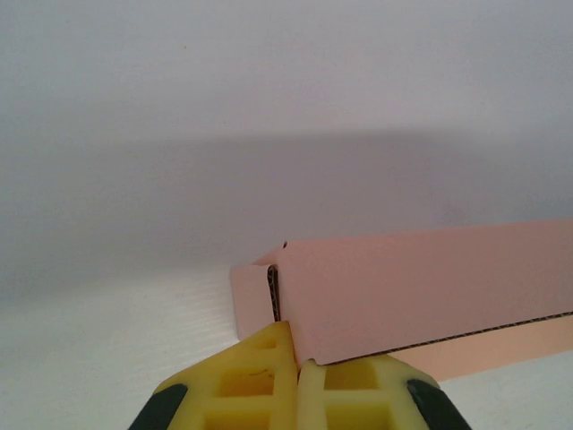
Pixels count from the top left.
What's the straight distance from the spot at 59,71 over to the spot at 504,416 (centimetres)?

32.4

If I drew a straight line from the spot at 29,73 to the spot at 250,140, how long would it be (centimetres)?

11.6

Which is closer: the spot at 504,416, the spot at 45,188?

spot at 45,188

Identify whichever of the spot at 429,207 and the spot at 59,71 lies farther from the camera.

spot at 429,207

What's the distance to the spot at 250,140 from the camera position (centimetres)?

20.0

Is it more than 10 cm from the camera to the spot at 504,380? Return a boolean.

True

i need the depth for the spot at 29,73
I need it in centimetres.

17.7

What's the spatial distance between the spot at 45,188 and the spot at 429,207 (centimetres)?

21.6

